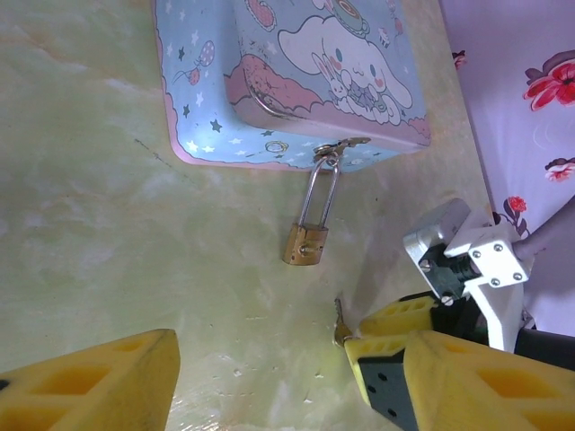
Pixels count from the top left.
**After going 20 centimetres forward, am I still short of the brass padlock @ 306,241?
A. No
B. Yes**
A. No

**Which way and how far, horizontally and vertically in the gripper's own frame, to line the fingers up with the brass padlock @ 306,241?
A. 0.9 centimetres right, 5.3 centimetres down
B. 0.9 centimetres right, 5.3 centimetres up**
A. 0.9 centimetres right, 5.3 centimetres down

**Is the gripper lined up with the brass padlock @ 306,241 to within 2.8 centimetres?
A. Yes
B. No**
B. No

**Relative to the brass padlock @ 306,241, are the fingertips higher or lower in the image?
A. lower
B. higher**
A. lower

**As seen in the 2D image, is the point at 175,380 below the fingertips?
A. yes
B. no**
A. yes

